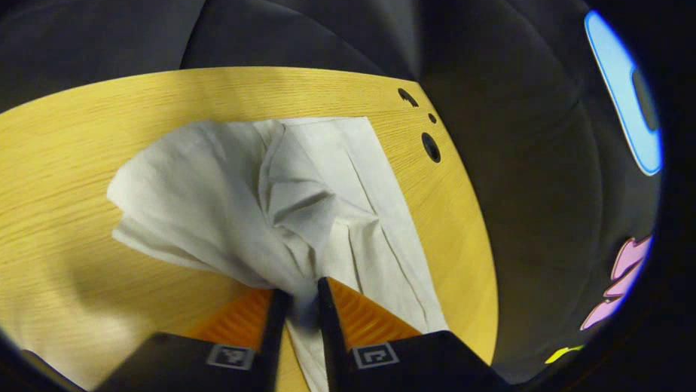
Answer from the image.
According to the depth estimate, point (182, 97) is 0.122 m from the camera.
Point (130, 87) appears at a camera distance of 0.094 m.
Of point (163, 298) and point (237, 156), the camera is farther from point (237, 156).
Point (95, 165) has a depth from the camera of 0.073 m.
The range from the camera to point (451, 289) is 0.287 m.
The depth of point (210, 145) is 0.117 m.
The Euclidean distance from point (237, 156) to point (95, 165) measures 0.089 m.
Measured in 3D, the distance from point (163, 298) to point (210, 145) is 0.100 m.
